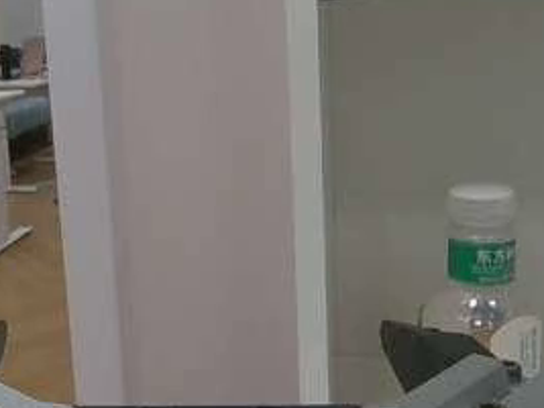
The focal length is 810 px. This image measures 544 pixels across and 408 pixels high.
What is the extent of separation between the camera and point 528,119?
0.711 metres

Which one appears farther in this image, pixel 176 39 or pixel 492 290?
pixel 176 39

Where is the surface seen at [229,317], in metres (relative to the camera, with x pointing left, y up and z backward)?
(0.044, -0.110, -0.790)

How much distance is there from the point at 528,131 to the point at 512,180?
0.144 ft

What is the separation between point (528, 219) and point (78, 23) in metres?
0.438

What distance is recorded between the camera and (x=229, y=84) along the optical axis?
0.731 meters

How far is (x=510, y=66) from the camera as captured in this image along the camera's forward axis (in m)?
0.701

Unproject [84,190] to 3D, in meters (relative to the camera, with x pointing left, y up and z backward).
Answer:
(0.183, 0.013, -0.764)

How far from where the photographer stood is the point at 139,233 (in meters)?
0.779

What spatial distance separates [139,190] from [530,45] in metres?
0.369

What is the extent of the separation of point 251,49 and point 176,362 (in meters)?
0.320

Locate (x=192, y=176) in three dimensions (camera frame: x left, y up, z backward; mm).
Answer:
(77, 26, -758)

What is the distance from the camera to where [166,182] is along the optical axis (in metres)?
0.763

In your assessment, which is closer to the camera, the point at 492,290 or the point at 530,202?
the point at 492,290

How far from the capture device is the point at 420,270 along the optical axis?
0.751 m

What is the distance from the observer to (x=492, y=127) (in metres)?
0.715

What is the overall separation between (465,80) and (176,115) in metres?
0.257

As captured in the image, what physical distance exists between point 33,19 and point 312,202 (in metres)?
6.743

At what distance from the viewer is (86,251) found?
779 mm

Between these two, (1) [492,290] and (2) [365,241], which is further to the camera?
(2) [365,241]

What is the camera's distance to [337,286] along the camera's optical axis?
0.756 metres
